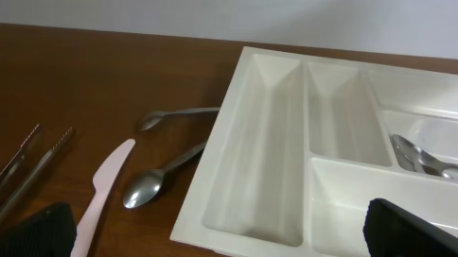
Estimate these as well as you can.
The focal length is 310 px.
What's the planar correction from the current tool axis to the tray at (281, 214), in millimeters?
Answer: Go 55 millimeters to the right and 143 millimeters down.
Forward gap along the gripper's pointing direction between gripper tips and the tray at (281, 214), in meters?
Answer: 0.142 meters from the fingertips.
